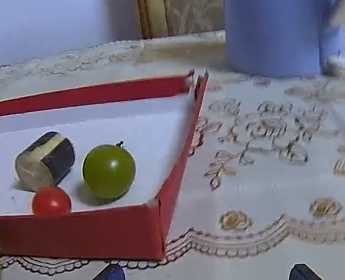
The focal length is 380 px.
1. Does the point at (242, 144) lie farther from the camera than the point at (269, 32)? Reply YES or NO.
NO.
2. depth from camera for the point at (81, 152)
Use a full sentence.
The camera is separated from the point at (81, 152) by 31.2 cm.
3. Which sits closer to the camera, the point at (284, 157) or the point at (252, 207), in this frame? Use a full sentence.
Weighing the point at (284, 157) against the point at (252, 207) for camera distance, the nearer is the point at (252, 207).
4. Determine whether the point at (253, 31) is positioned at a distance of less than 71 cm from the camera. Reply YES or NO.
YES.
